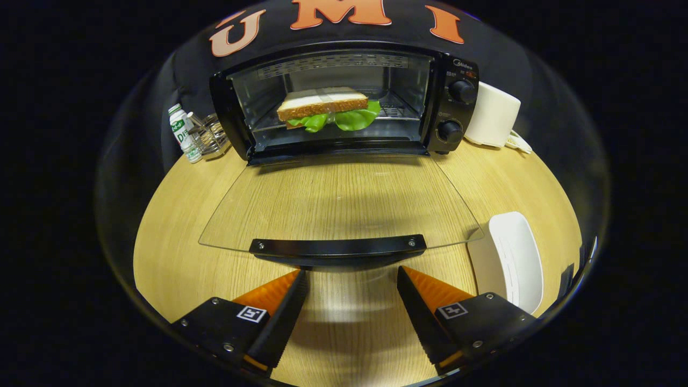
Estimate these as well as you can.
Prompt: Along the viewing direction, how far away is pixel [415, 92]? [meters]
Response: Approx. 0.204 meters.

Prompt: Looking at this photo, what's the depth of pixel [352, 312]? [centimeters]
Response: Approx. 12.2 centimeters.

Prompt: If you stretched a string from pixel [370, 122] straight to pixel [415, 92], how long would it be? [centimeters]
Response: Approx. 11.7 centimeters.

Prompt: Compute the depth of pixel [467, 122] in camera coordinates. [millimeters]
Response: Approx. 182 millimeters.

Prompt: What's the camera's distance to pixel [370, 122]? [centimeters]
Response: Approx. 18.1 centimeters.

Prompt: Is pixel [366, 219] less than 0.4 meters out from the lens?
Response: Yes.

